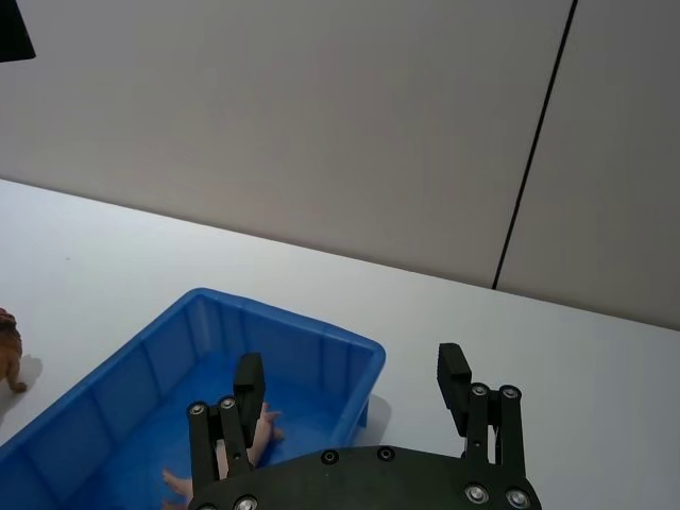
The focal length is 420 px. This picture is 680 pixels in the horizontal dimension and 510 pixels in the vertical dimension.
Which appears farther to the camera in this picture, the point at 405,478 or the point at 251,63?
the point at 251,63

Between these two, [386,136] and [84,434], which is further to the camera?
[386,136]

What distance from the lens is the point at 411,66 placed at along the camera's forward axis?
1.341 feet

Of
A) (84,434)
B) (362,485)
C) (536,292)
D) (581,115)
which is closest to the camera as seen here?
(362,485)

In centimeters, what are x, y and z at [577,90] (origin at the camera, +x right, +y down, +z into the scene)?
(21.6, -14.8, 37.3)

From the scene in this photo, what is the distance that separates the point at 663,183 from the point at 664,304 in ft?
0.457

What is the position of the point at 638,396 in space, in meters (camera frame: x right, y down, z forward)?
(0.268, 0.126, 0.371)

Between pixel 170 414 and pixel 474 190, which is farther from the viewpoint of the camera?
pixel 474 190

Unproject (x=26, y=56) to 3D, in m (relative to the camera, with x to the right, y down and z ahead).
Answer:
(-0.104, -0.066, 0.138)

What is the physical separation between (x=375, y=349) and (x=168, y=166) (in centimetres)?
41.3

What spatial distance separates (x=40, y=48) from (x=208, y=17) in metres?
0.260

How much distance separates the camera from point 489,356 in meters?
0.404

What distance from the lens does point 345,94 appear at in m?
0.443

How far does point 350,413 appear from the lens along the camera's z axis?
0.264m

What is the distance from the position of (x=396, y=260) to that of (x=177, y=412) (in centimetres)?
30.4

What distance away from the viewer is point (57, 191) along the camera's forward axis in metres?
0.653

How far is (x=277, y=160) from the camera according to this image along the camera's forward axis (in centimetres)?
51.0

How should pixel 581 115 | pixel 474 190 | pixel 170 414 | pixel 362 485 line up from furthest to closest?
pixel 474 190 > pixel 581 115 > pixel 170 414 > pixel 362 485

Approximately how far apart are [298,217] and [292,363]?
23.7cm

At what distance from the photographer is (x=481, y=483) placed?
0.102 metres

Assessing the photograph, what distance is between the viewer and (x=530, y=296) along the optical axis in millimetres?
491

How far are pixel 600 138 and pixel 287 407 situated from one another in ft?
1.220

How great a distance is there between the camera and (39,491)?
252mm
